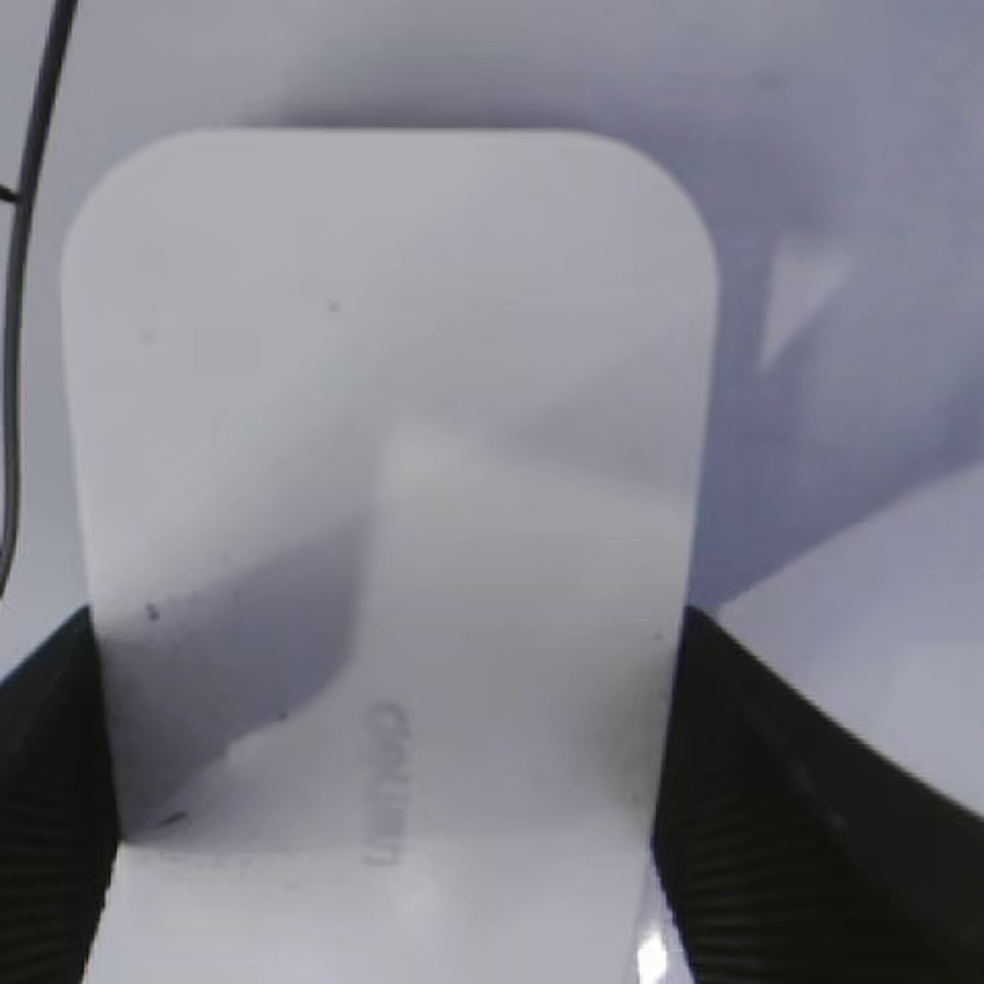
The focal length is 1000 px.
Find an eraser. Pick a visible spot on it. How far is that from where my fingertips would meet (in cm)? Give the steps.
Where the fingertips would meet: pixel (384, 665), depth ~ 12.1 cm
Eraser: pixel (390, 474), depth ~ 9.9 cm
Forward = object depth - fingertip depth = 9.9 - 12.1 = -2.2 cm
Right of the fingertips ~ 0.1 cm
Down from the fingertips ~ -2.3 cm
Distance = sqrt(forward**2 + right**2 + down**2) = sqrt((-2.2)**2 + 0.1**2 + (-2.3)**2) = 3.2 cm
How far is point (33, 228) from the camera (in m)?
0.12
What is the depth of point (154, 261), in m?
0.09
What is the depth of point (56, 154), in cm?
12.2
